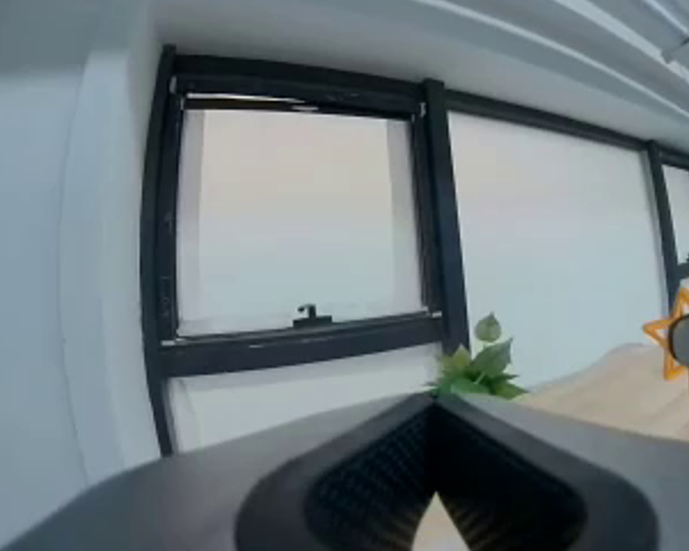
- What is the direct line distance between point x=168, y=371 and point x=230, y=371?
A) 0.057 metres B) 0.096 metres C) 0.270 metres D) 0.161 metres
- D)
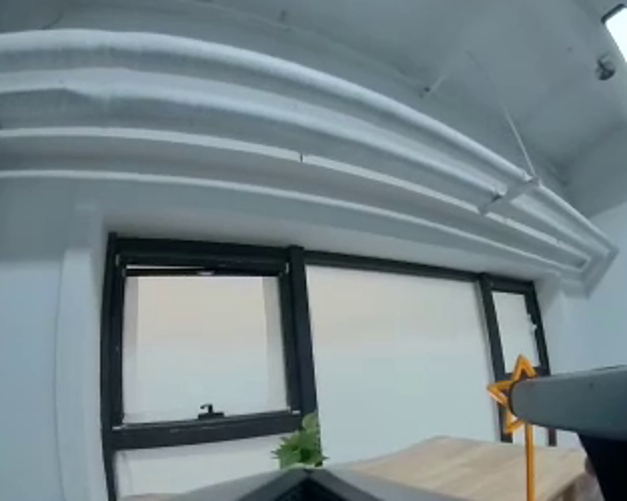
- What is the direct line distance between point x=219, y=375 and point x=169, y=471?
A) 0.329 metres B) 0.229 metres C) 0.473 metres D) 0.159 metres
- C)
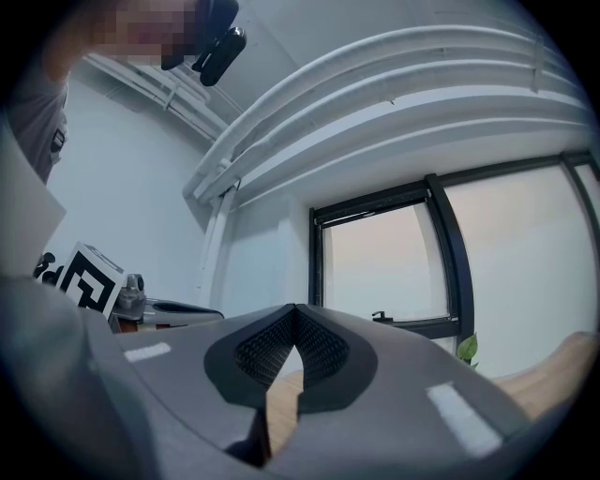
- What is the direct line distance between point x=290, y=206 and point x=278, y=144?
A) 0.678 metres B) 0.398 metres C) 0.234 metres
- B)
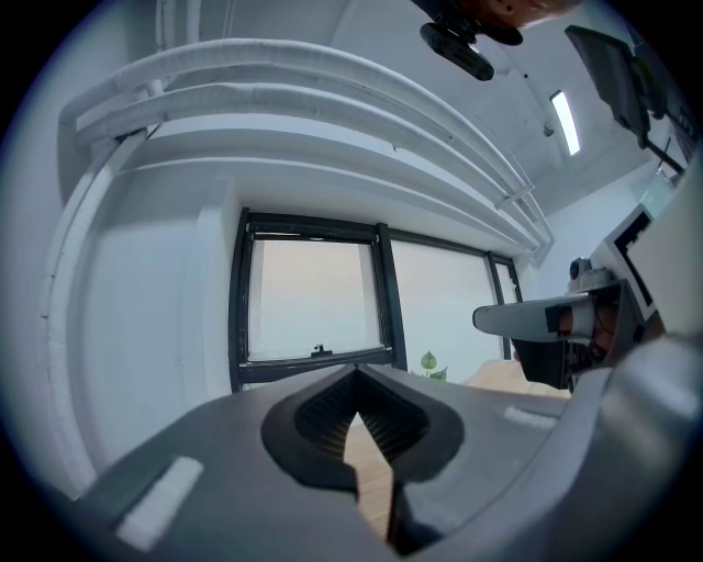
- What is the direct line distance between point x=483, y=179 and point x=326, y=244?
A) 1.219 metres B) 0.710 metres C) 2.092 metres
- A)
